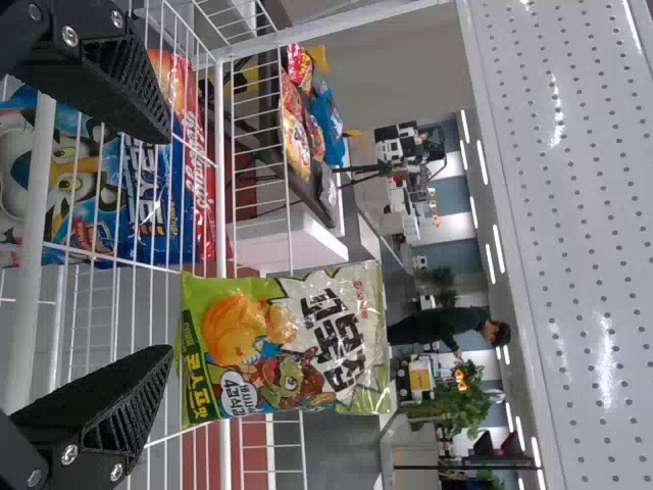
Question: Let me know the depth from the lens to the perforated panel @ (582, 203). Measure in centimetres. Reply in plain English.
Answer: It's 41.4 cm away.

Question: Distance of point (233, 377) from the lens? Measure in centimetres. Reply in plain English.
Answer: Point (233, 377) sits about 40.5 cm away.

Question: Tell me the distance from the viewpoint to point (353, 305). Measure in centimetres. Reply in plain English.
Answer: Approximately 44.2 cm.

